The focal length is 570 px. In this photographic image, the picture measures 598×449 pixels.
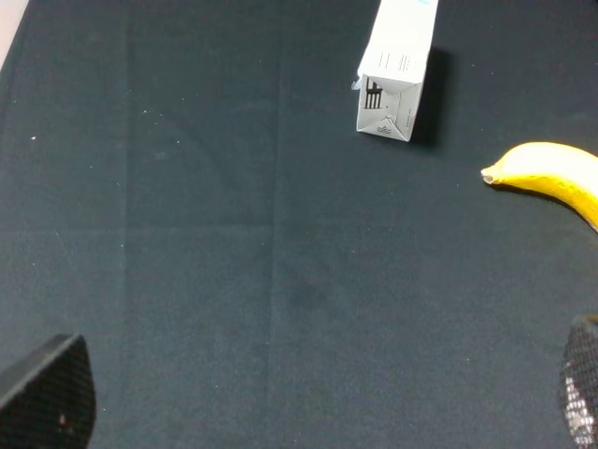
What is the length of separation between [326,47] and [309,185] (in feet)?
0.467

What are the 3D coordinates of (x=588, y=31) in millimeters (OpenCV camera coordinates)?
(252, -165, 498)

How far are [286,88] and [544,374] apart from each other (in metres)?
0.282

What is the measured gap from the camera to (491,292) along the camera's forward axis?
0.375 metres

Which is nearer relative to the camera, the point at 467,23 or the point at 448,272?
the point at 448,272

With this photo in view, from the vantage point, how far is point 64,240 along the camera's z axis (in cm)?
39.4

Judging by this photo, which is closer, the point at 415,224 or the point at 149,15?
the point at 415,224

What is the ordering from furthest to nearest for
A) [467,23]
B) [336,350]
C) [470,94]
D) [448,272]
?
1. [467,23]
2. [470,94]
3. [448,272]
4. [336,350]

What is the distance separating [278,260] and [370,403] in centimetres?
11.0

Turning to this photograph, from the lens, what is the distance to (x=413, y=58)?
0.392m

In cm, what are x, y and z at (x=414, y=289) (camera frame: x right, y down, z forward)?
(7.7, 4.5, 37.6)

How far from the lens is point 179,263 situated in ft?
1.264

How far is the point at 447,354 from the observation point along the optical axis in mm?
354

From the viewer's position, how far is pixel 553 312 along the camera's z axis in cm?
36.8

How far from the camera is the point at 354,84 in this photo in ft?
1.530

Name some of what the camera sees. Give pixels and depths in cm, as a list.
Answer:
- carton (392, 75): 38.6 cm
- banana (551, 178): 39.4 cm

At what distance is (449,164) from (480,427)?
18.8 cm

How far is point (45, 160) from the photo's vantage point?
428 mm
